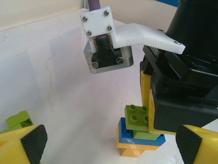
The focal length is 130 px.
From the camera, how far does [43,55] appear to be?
15.55 inches

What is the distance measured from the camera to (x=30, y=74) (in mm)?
334

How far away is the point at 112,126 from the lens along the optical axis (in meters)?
0.27

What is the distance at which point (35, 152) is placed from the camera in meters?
0.08

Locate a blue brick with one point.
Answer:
(127, 131)

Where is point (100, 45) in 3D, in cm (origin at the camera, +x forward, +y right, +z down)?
(9.6, -0.6, -2.6)

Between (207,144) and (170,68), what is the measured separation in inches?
2.41

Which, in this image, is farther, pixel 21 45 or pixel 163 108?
pixel 21 45

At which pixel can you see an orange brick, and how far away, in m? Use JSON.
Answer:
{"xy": [136, 151], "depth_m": 0.215}

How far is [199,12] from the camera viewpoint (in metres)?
0.09

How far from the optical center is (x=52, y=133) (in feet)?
0.80

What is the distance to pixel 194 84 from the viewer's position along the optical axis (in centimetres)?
8.2

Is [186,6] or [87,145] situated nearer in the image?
[186,6]

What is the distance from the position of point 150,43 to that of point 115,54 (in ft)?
0.09

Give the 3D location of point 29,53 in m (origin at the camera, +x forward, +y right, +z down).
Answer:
(0.394, -0.236, -0.085)

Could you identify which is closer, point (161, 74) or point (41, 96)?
point (161, 74)

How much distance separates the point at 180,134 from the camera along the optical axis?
0.294 feet

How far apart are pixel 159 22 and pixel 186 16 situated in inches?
23.96

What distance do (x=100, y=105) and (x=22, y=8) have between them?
50.9 centimetres
